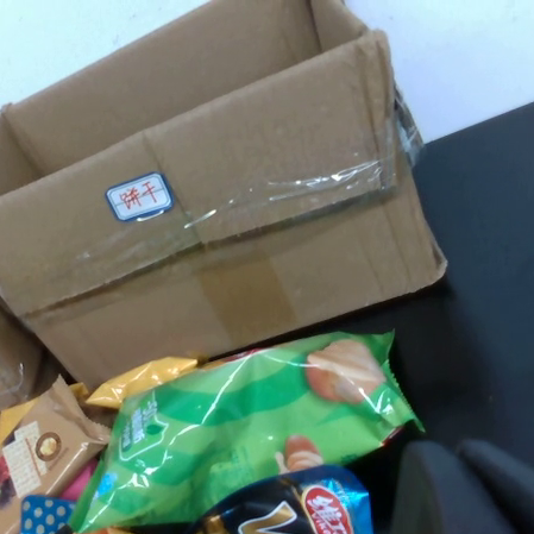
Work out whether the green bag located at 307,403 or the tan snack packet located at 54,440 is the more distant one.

Looks like the tan snack packet.

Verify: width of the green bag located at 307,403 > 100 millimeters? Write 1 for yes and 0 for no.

0

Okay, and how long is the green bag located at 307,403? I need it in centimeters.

That's around 17.3 centimeters.

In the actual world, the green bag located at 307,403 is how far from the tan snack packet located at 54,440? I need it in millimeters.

171 millimeters or so.

